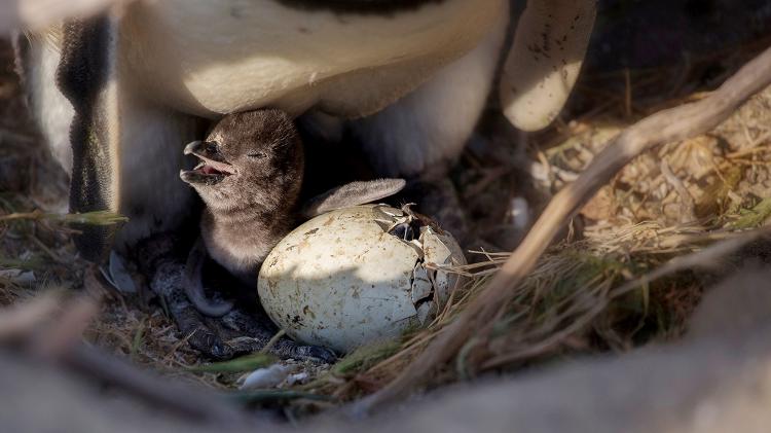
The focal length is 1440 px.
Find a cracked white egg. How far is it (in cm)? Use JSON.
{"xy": [358, 277], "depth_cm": 46.2}
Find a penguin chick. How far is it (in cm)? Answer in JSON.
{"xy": [258, 191], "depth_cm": 49.7}
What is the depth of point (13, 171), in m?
0.590
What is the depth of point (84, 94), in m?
0.461
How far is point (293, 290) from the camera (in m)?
0.470
